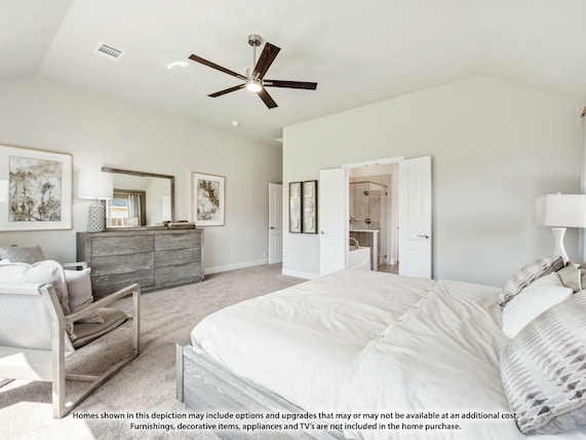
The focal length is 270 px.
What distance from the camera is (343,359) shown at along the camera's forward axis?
1.08m

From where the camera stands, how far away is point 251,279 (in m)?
5.09

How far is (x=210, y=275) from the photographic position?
17.9 feet

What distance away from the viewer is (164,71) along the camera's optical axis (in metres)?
3.44

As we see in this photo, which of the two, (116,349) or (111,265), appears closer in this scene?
(116,349)

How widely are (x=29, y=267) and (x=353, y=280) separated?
223cm

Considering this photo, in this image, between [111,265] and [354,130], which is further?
[354,130]

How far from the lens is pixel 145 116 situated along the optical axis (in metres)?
4.67

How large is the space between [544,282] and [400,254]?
8.63 feet

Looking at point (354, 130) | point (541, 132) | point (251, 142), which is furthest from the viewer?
point (251, 142)

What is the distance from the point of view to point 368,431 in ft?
2.93

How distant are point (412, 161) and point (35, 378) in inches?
172

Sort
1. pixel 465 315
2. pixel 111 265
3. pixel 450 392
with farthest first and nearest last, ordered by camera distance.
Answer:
pixel 111 265, pixel 465 315, pixel 450 392

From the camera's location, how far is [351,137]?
4.65 meters

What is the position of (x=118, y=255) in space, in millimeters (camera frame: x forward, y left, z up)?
(3872, 2500, -507)

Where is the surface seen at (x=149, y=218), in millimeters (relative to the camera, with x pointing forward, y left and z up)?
(4644, 2471, 28)

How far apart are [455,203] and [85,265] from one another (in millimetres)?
4965

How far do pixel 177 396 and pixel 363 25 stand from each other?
335cm

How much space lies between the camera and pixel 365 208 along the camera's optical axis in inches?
279

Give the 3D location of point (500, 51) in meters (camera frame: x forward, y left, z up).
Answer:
(2.75, -2.15, 1.74)

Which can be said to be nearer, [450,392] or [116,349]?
[450,392]

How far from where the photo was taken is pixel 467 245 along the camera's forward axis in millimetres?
3573

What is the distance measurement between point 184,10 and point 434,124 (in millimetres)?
3351
